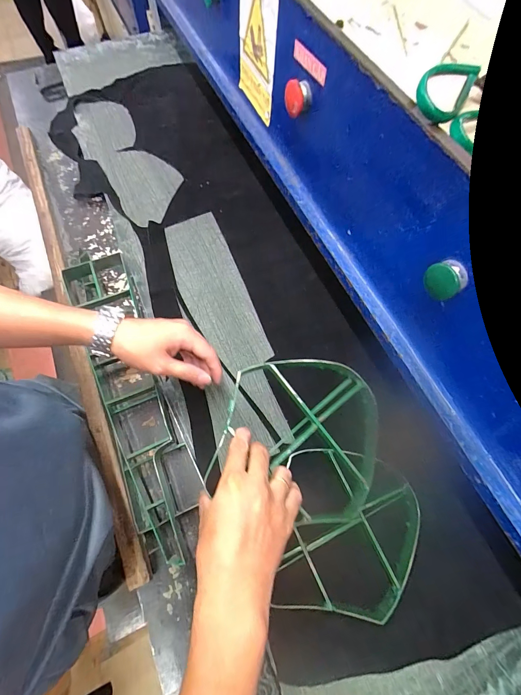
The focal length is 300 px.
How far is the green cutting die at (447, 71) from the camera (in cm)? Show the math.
Edges: (417, 85), (474, 84)
Physical size ≈ 5.5 cm
Size in pixels = √((474 − 417)² + (85 − 84)²) = 57 px
Depth = focal length × physical size ÷ size in pixels = 300 × 5.5 ÷ 57 = 28.9 cm
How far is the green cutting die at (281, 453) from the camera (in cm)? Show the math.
Edges: (206, 471), (375, 469)
Physical size ≈ 21.3 cm
Size in pixels = √((375 − 206)² + (471 − 469)²) = 169 px
Depth = focal length × physical size ÷ size in pixels = 300 × 21.3 ÷ 169 = 37.8 cm
